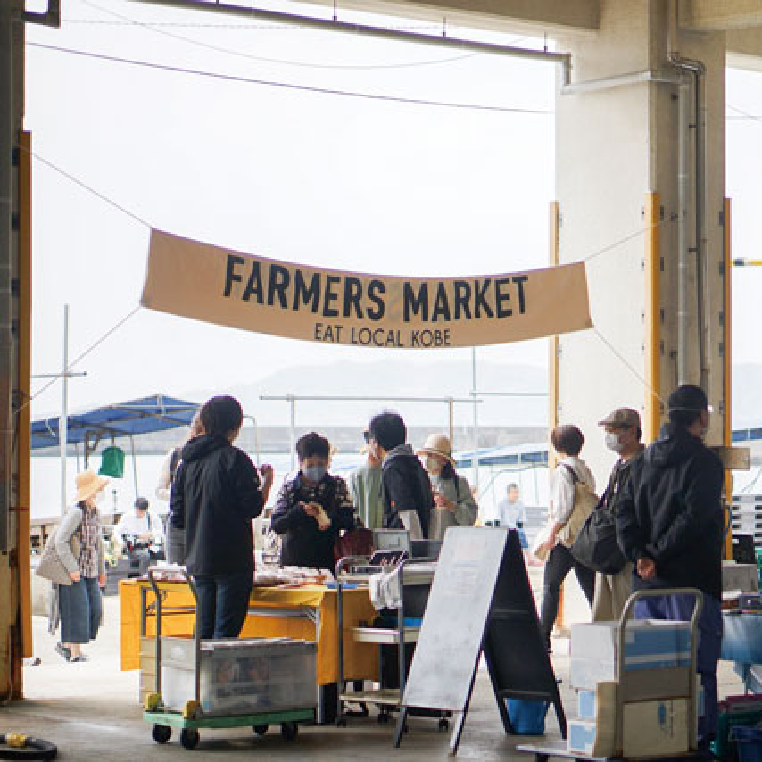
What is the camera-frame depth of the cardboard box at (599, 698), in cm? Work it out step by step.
Opposite edges: (577, 700), (616, 700)
Physical span across the view ≈ 15.8 cm
Span in pixels = 616 - 577 = 39 px
Focal length ≈ 1790 px
Distance = focal length · physical span / span in pixels = 1790 · 15.8 / 39 = 725.2 cm
